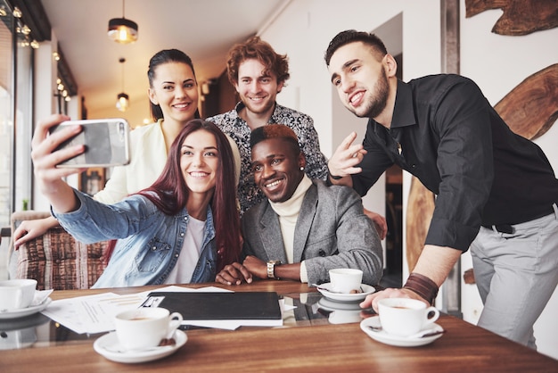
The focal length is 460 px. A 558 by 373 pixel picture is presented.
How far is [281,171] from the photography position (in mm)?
1876

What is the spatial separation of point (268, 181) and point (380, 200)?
3.25 metres

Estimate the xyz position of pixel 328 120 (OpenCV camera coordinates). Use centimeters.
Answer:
(54, -73, 505)

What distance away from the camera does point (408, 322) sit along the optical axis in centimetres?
91

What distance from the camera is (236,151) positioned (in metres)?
2.12

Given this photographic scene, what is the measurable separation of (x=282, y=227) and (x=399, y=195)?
165 inches

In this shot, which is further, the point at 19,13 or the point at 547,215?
the point at 19,13

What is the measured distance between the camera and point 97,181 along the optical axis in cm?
1125

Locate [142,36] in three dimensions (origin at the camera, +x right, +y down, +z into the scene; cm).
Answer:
(-216, -237, 727)

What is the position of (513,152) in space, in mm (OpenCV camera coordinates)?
(850, -124, 1671)

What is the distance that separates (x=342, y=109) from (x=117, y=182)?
10.8 feet

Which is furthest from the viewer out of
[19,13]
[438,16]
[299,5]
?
[299,5]

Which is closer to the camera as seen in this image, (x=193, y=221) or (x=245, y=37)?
(x=193, y=221)

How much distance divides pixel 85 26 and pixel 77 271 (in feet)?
18.6

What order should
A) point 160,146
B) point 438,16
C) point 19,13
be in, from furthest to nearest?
point 19,13 → point 438,16 → point 160,146

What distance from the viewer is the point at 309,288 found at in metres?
1.46

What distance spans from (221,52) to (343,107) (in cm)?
460

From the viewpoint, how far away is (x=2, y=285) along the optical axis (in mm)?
1153

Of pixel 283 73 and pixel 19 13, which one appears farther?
pixel 19 13

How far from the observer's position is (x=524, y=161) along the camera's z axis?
66.7 inches

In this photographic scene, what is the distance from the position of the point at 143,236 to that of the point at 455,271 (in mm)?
2202

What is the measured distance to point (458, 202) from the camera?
1306 millimetres

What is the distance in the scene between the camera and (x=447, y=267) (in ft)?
4.15
